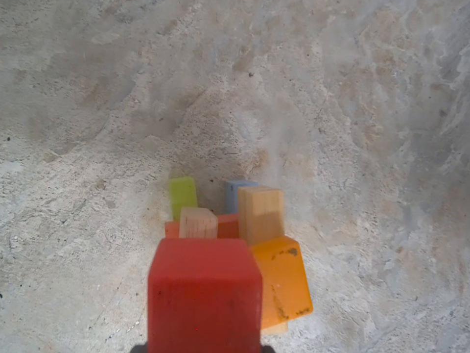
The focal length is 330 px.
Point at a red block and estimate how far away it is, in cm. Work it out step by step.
Position in the image: (204, 281)
Opposite edges: (148, 343), (259, 343)
Size in pixels = 259 - 148 = 111 px
Physical size ~ 2.8 cm
Depth = focal length * physical size / size in pixels = 330 * 2.8 / 111 = 8.3 cm
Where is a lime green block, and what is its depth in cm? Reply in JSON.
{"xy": [181, 185], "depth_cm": 18.6}
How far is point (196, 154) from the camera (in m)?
0.215
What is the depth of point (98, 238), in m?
0.211
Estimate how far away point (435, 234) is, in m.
0.234
